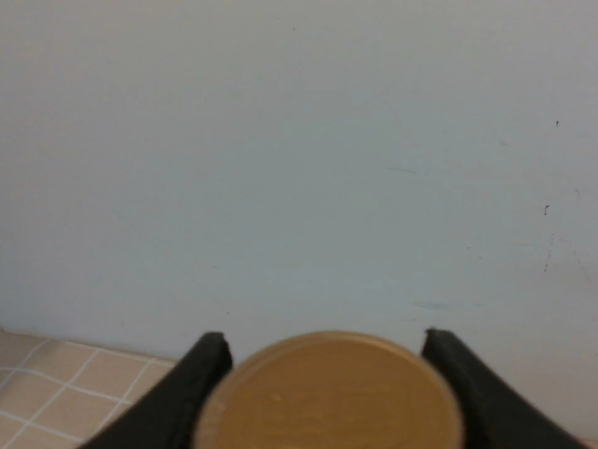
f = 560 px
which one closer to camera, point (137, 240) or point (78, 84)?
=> Point (78, 84).
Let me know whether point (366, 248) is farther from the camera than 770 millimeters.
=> No.
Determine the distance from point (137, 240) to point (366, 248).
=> 173 millimeters.
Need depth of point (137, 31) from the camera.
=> 337 millimeters.
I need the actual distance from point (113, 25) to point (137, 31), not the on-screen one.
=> 15 millimeters.
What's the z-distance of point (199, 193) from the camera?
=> 385 millimeters.
